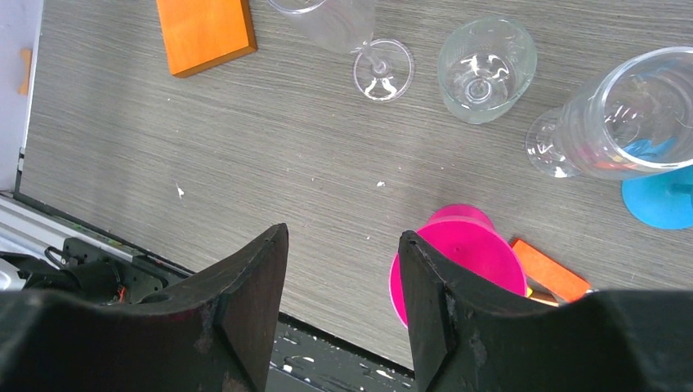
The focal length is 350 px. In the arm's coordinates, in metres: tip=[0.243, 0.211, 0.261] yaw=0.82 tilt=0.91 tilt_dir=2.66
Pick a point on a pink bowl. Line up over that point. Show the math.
Pink bowl: pixel (458, 232)
Where the gripper would land: (419, 210)
Error right in the image: about 0.044 m
Error up in the image: about -0.005 m
Image right, in the arm's axes = (cos(yaw), sin(yaw)) = (cos(0.82), sin(0.82)) = (0.682, 0.731)
Image up, in the arm's axes = (-sin(yaw), cos(yaw)) = (-0.731, 0.682)
Move = error right * image right + error up * image up = 0.044 * (0.682, 0.731) + (-0.005) * (-0.731, 0.682) = (0.034, 0.029) m
Goal = tip + move = (0.243, 0.211) + (0.034, 0.029) = (0.277, 0.240) m
Length of the move = sqrt(0.034^2 + 0.029^2) = 0.045 m
Lined up to begin with (within 0.02 m)? 0.045 >= 0.02, so no
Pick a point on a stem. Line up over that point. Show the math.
Stem: pixel (378, 65)
Where the gripper would land: (419, 210)
Error right in the image: about -0.045 m
Error up in the image: about 0.158 m
Image right, in the arm's axes = (cos(yaw), sin(yaw)) = (cos(0.82), sin(0.82)) = (0.682, 0.731)
Image up, in the arm's axes = (-sin(yaw), cos(yaw)) = (-0.731, 0.682)
Move = error right * image right + error up * image up = -0.045 * (0.682, 0.731) + 0.158 * (-0.731, 0.682) = (-0.146, 0.075) m
Goal = tip + move = (0.243, 0.211) + (-0.146, 0.075) = (0.097, 0.286) m
Length of the move = sqrt((-0.146)^2 + 0.075^2) = 0.164 m
Lined up to begin with (within 0.02 m)? 0.164 >= 0.02, so no
